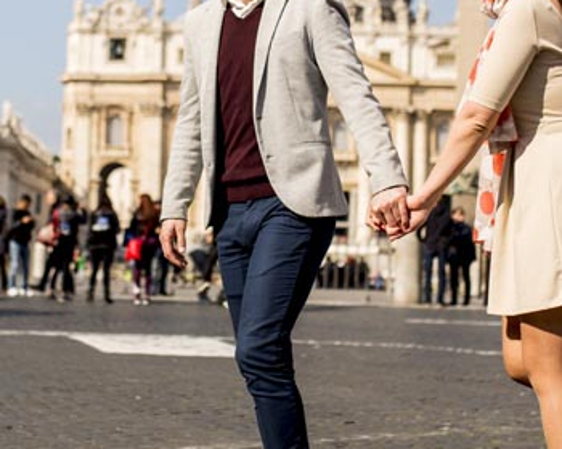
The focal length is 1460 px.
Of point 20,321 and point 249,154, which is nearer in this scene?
point 249,154

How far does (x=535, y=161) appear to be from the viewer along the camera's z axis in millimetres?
3405

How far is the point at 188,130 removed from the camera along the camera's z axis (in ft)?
12.7

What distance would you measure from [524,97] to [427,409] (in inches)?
144

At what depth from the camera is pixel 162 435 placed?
225 inches

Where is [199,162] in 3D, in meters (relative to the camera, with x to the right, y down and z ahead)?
(-0.22, -0.16, 3.86)

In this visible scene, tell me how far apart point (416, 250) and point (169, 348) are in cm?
1251

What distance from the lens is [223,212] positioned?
12.3 ft

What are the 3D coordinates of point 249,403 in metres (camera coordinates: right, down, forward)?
(-0.15, 0.83, 6.82)

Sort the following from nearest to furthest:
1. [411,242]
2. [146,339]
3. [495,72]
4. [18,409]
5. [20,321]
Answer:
[495,72]
[18,409]
[146,339]
[20,321]
[411,242]

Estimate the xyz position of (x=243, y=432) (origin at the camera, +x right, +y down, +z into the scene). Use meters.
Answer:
(-0.15, 0.83, 5.88)

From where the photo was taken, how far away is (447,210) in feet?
67.9

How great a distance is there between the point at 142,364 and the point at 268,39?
5.43m

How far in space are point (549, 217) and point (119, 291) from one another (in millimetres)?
23577

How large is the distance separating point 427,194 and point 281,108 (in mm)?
447

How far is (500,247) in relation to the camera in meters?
3.42

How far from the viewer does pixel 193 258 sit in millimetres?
24749

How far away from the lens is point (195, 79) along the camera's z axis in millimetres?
3857

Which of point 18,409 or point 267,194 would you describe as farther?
point 18,409

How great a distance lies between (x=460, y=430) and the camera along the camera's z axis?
20.2ft

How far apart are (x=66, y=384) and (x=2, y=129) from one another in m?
71.3

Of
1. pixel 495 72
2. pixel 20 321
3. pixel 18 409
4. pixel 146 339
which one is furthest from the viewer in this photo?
pixel 20 321

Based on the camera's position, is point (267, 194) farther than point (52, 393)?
No
